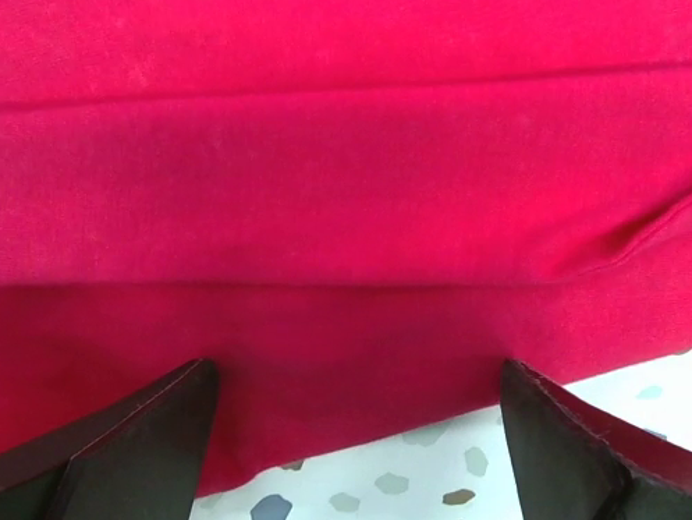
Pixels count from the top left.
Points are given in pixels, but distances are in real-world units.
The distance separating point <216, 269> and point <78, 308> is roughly 1.5 inches.
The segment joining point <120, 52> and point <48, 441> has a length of 3.4 inches.
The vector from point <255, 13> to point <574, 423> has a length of 4.3 inches.
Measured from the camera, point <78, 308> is 5.7 inches away.
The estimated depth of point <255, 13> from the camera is 5.0 inches.
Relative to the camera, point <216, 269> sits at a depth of 5.5 inches.
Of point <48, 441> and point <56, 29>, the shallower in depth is point <48, 441>.
